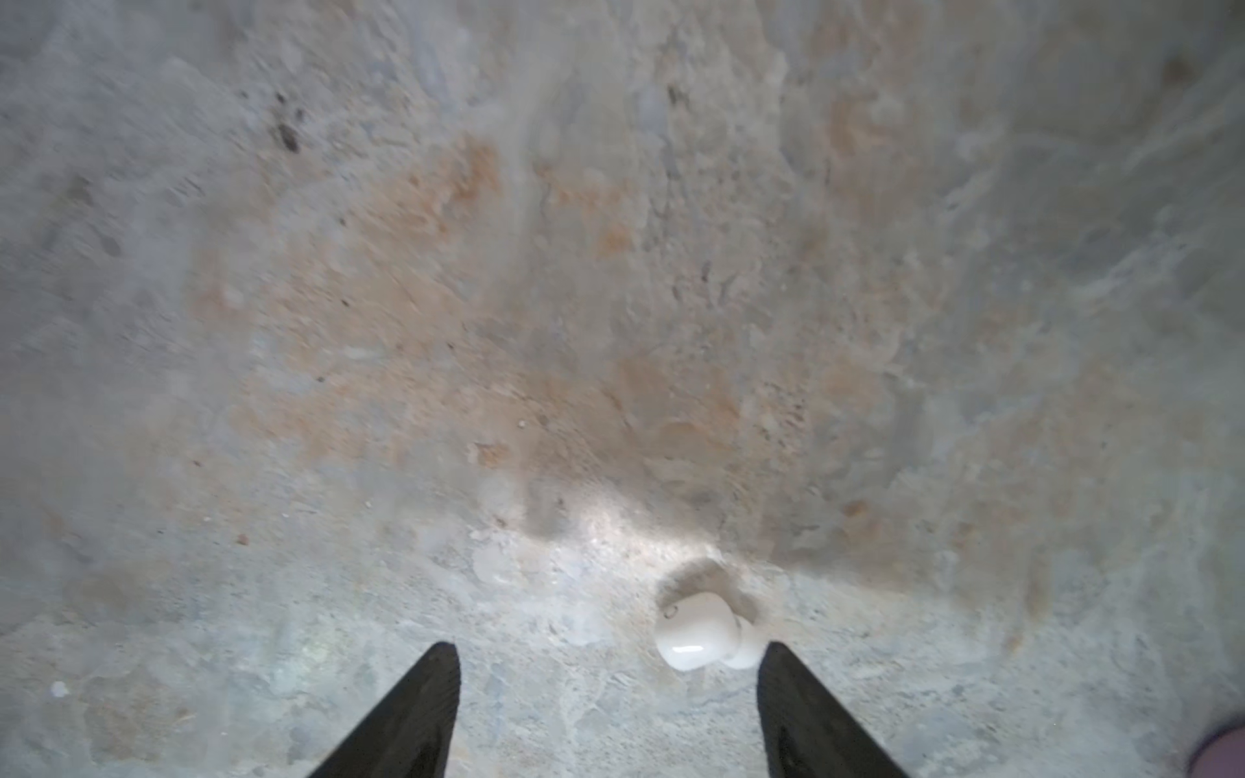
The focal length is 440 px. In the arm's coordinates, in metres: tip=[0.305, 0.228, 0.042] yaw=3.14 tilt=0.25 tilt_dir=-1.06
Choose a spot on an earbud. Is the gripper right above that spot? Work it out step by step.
Earbud: at (698, 636)
Going straight down, the gripper lands at: (619, 579)
Gap right in the picture ≈ 0.022 m
Gap up in the picture ≈ -0.012 m
Picture right, in the arm's axes = (cos(yaw), sin(yaw)) = (cos(3.14), sin(3.14)) = (-1.000, 0.002)
Picture up, in the arm's axes = (-sin(yaw), cos(yaw)) = (-0.002, -1.000)
Move = gap right × picture right + gap up × picture up = 0.022 × (-1.000, 0.002) + (-0.012) × (-0.002, -1.000) = (-0.022, 0.012) m
New position = tip + move = (0.305, 0.228) + (-0.022, 0.012) = (0.283, 0.240) m
Distance to move = √((-0.022)² + 0.012²) = 0.025 m
Lined up (within 0.02 m)? 0.025 ≥ 0.02, so no
